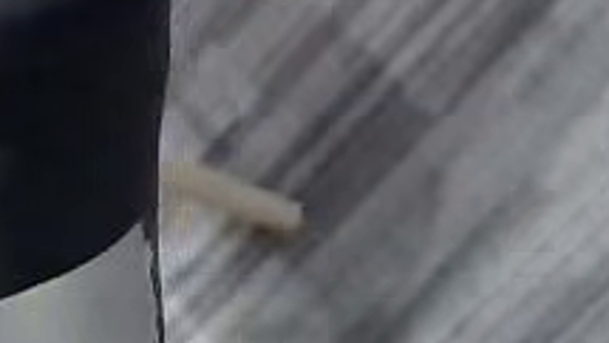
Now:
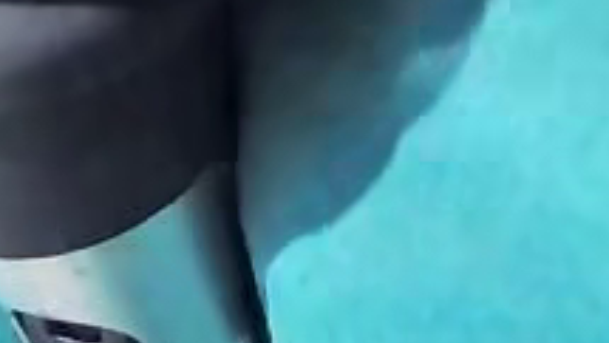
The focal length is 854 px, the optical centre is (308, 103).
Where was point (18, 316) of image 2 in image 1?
on the gripper
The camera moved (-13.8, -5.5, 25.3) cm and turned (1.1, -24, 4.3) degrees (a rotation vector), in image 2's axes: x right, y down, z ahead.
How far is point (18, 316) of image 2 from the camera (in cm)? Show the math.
Same point in image 1: it moves with the camera, so can't triangulate
Depth: about 8.1 cm
